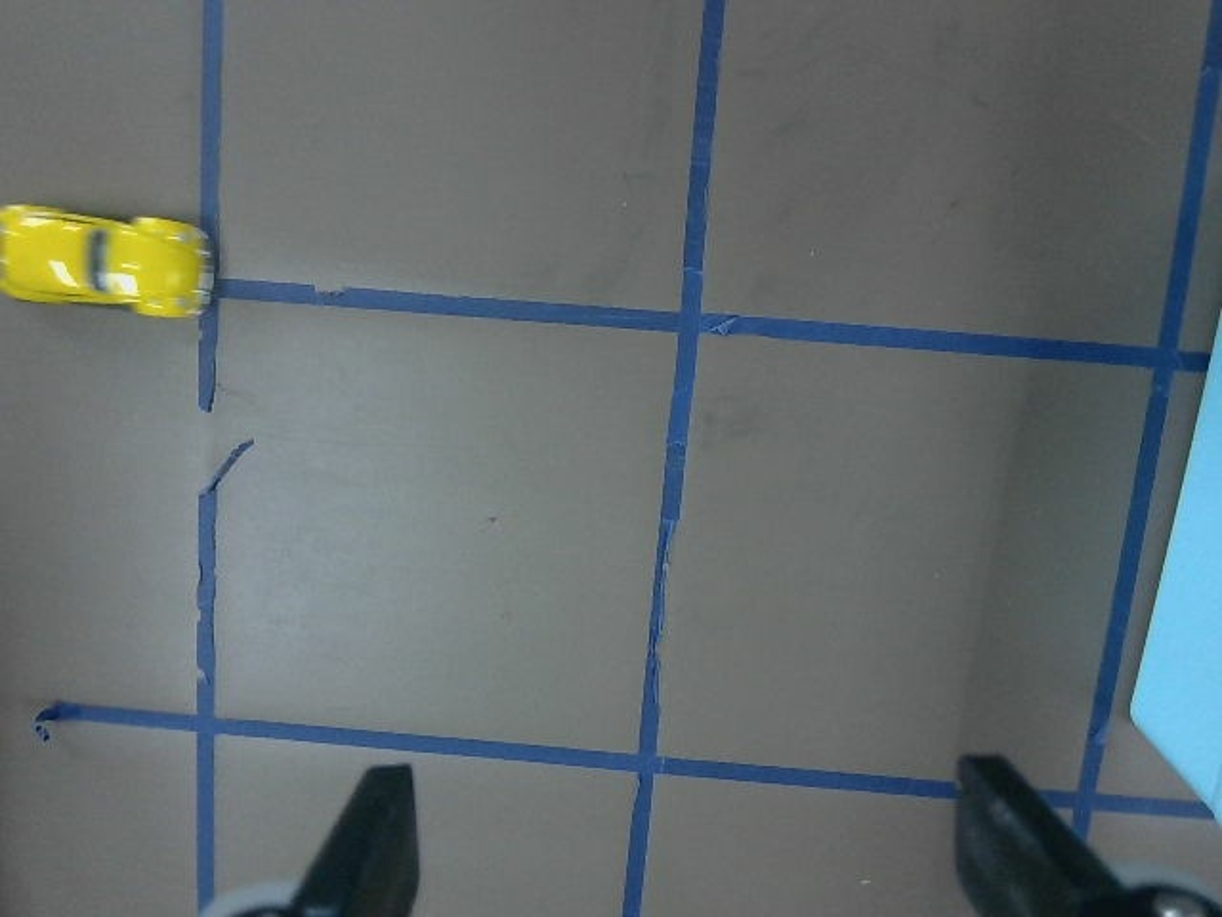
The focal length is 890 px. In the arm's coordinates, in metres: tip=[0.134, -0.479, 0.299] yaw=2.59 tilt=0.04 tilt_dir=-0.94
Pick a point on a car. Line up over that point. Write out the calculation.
Car: at (146, 266)
Spot straight below the gripper: (661, 512)
Error right in the image ≈ -0.247 m
Error up in the image ≈ 0.130 m
Image right, in the arm's axes = (cos(yaw), sin(yaw)) = (cos(2.59), sin(2.59)) = (-0.852, 0.524)
Image up, in the arm's axes = (-sin(yaw), cos(yaw)) = (-0.524, -0.852)
Move = error right * image right + error up * image up = -0.247 * (-0.852, 0.524) + 0.130 * (-0.524, -0.852) = (0.142, -0.240) m
Target = tip + move = (0.134, -0.479) + (0.142, -0.240) = (0.276, -0.719) m
Length of the move = sqrt(0.142^2 + (-0.240)^2) = 0.279 m
Lined up to begin with (within 0.02 m)? 0.279 >= 0.02, so no
